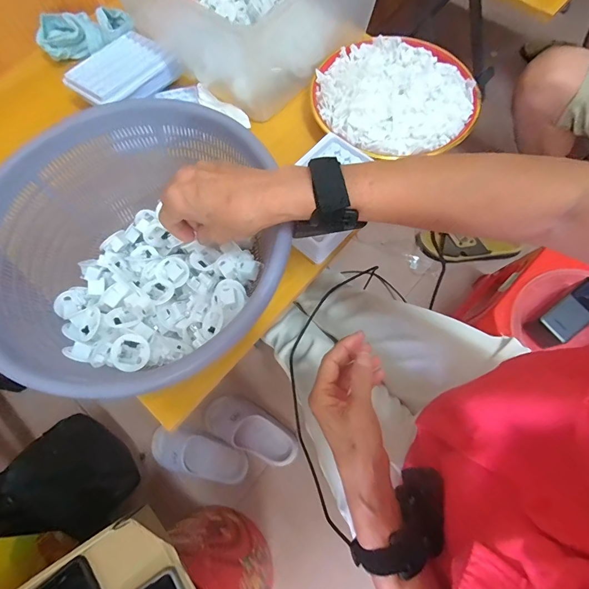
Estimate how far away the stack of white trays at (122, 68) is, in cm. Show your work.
Edge pixels: (85, 99), (162, 49)
Physical size ≈ 12.8 cm
Size in the image = √((162 - 85)² + (99 - 49)²) = 92 px
Focal length ≈ 350 px
Distance from the camera = focal length · physical size / size in the image = 350 · 12.8 / 92 = 48.7 cm
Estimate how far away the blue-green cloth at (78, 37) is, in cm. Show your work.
Edge pixels: (35, 40), (133, 28)
Physical size ≈ 14.8 cm
Size in the image = √((133 - 35)² + (40 - 28)²) = 99 px
Distance from the camera = focal length · physical size / size in the image = 350 · 14.8 / 99 = 52.3 cm
